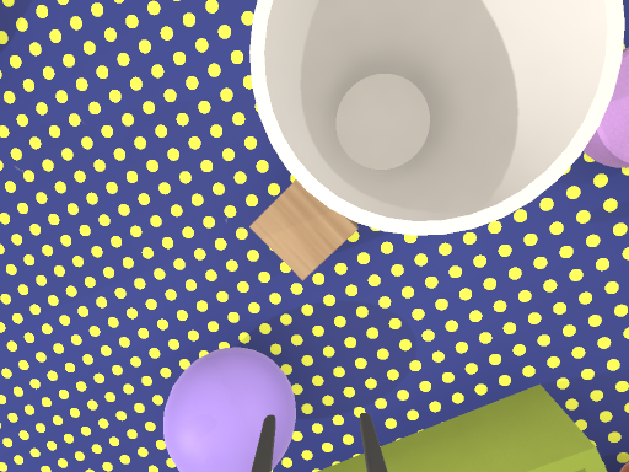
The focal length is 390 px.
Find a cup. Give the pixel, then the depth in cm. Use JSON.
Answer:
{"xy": [433, 101], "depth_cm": 17.0}

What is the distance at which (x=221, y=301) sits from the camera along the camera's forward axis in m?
0.208

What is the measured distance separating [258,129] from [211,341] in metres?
0.116

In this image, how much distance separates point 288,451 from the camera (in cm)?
22.0

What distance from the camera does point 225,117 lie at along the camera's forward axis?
19.1 centimetres

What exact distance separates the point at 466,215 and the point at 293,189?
92 millimetres

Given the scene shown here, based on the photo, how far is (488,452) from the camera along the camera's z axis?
17.6 centimetres

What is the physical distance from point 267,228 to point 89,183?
0.108 metres

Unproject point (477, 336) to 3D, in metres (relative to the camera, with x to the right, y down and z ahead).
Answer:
(0.084, 0.051, 0.199)

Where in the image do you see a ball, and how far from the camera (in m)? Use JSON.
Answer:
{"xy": [227, 411], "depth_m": 0.157}

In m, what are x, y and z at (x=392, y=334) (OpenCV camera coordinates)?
(0.041, 0.052, 0.202)

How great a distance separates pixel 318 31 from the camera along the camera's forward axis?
0.108 metres

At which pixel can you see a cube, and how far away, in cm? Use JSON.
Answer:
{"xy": [302, 229], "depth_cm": 16.4}

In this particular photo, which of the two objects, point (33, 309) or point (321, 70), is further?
point (33, 309)

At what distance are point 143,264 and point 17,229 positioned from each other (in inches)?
2.85

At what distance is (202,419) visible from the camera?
6.14 inches

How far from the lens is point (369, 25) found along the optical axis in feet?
0.418

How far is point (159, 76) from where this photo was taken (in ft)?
0.626

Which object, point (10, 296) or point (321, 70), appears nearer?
point (321, 70)

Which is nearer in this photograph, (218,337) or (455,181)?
(455,181)
